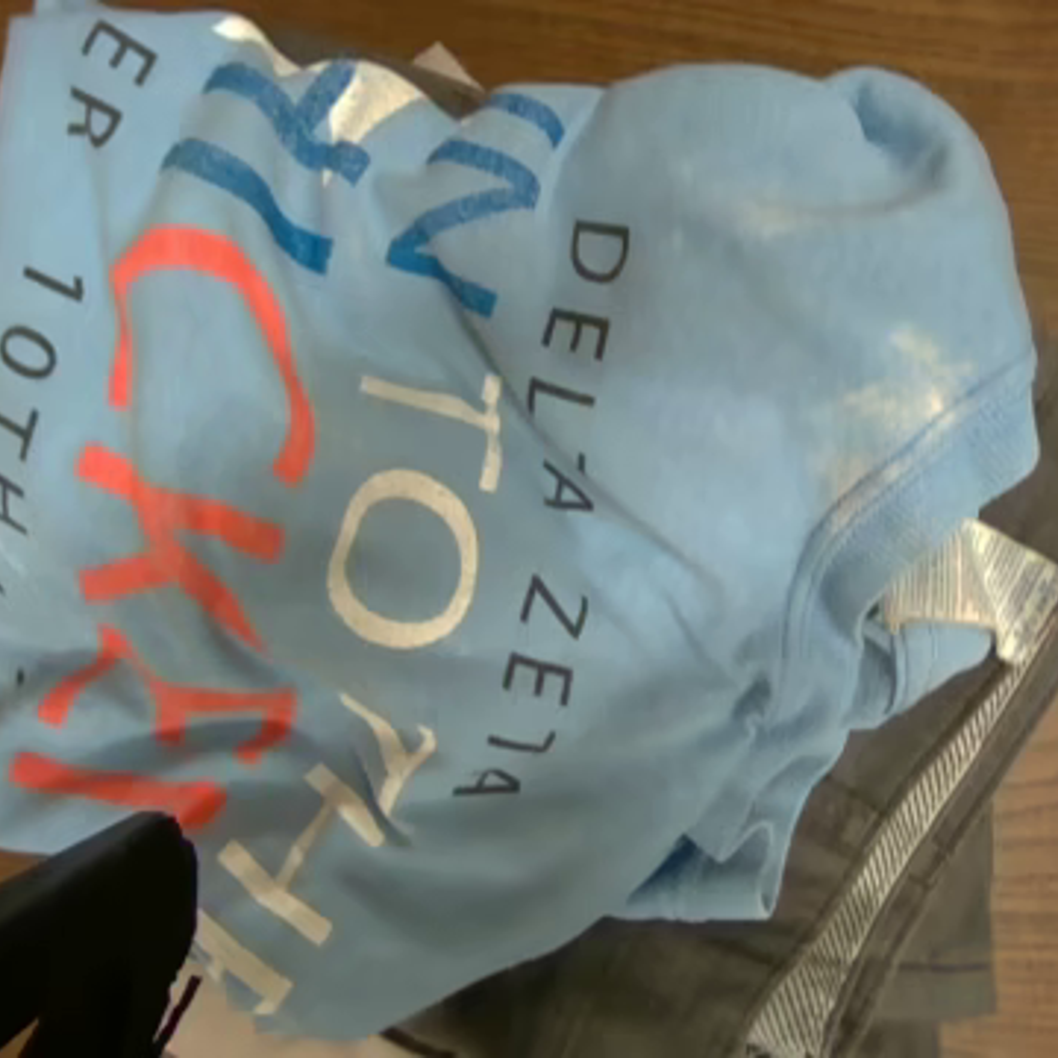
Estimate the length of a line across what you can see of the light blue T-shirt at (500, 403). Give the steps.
True span ≈ 19.8 cm
Opposite edges: (449, 990), (528, 86)
Span in pixels = sqrt((528 - 449)^2 + (990 - 86)^2) = 907 px
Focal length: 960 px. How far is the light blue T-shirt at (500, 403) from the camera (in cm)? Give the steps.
Depth = focal length * true span / span in pixels = 960 * 19.8 / 907 = 21.0 cm
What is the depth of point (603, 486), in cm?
19.6
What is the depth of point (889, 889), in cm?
25.0
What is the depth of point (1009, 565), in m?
0.212
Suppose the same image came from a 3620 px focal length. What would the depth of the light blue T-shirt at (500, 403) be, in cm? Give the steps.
Depth = focal length * true span / span in pixels = 3620 * 19.8 / 907 = 79.0 cm
